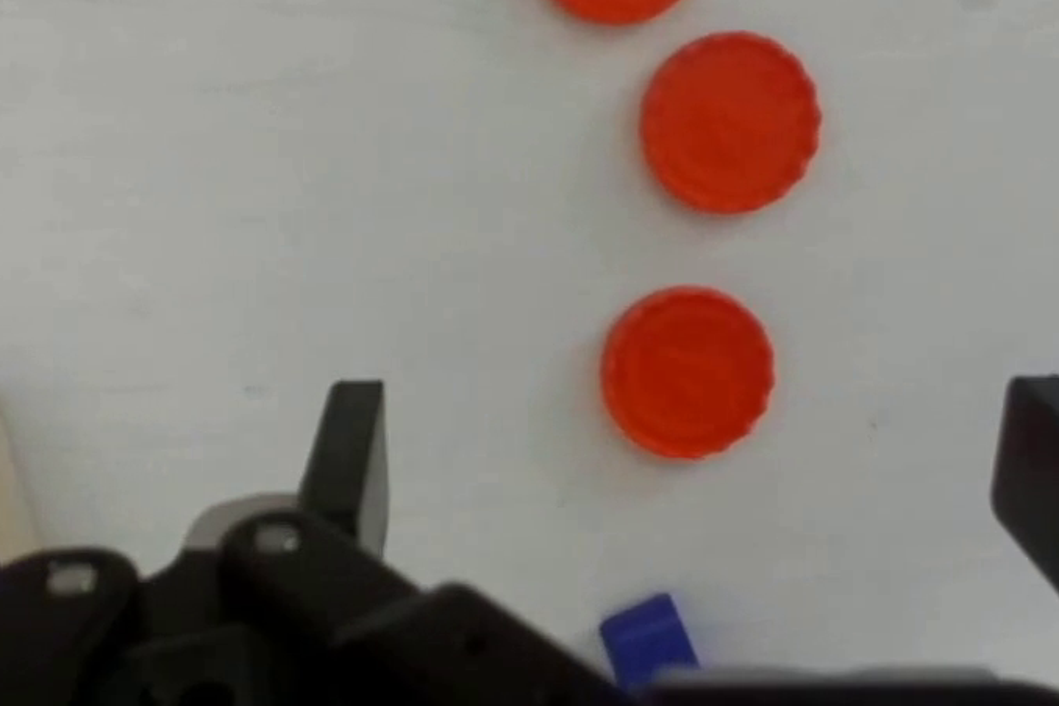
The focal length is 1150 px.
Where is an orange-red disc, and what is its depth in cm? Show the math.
Pixel: (731, 119)
Opposite edges: (665, 187), (794, 58)
Size in the image = sqrt((794 - 665)^2 + (187 - 58)^2) = 182 px
Real size ≈ 3.2 cm
Distance = focal length * real size / size in the image = 1150 * 3.2 / 182 = 20.2 cm
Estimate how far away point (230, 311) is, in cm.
20.3
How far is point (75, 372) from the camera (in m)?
0.202
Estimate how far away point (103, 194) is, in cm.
19.8
